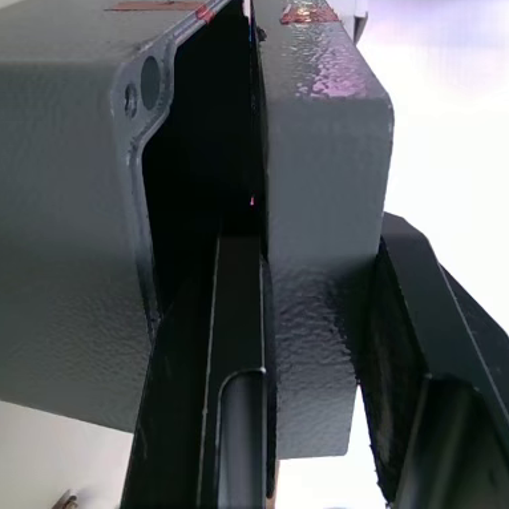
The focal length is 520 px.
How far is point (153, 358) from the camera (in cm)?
6.3
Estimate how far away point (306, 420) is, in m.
0.09
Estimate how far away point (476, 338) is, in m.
0.06
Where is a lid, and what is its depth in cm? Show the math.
Position in the image: (316, 205)
Edges: (267, 221), (381, 214)
Size in the image = √((381 - 267)² + (221 - 214)²) = 114 px
Actual size ≈ 1.5 cm
Depth = focal length · actual size / size in the image = 520 · 1.5 / 114 = 6.8 cm
